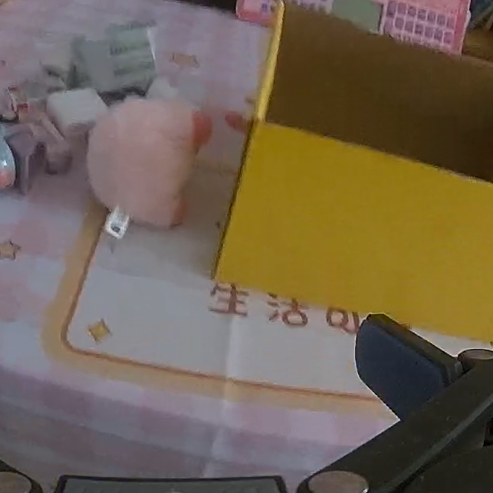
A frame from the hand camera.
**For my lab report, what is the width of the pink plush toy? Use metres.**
about 0.069 m

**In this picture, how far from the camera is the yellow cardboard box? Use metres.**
about 0.285 m

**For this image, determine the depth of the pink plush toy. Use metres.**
about 0.358 m

